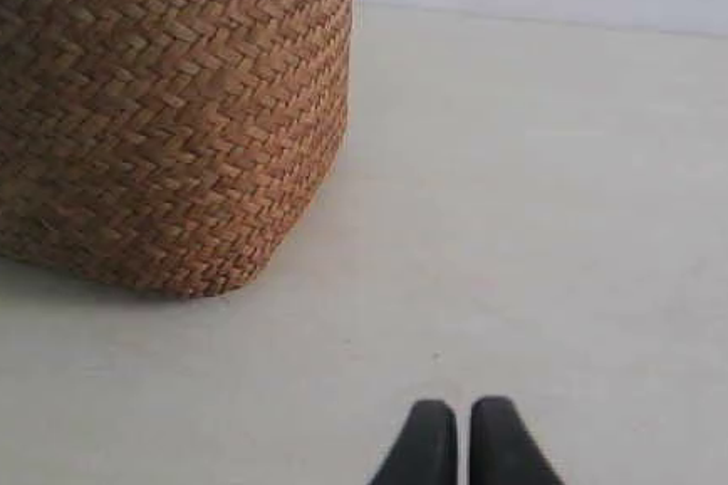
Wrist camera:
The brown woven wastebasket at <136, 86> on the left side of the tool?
Yep.
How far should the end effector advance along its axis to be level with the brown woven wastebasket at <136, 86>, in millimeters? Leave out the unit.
193
